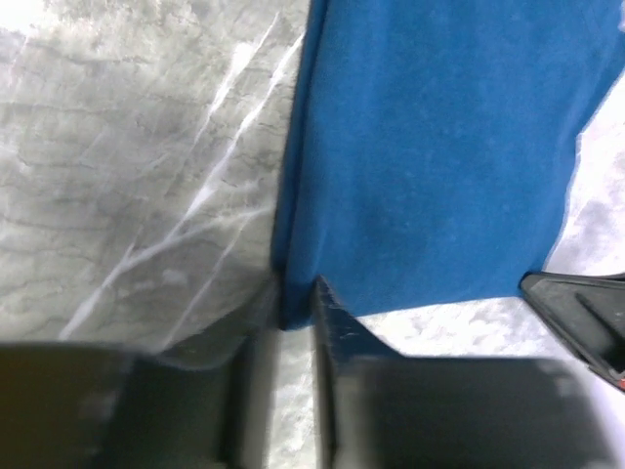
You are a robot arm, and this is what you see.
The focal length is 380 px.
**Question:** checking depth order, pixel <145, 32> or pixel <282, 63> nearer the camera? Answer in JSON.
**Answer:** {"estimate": "pixel <145, 32>"}

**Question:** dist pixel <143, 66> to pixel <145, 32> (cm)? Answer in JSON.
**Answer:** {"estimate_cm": 0.9}

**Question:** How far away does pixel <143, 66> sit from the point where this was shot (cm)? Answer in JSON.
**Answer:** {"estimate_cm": 10.2}

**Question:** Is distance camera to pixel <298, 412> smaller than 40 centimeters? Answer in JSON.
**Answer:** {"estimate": true}

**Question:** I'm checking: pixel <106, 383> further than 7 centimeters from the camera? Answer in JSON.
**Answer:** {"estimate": false}

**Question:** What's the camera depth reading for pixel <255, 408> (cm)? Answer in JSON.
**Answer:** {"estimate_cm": 8.5}

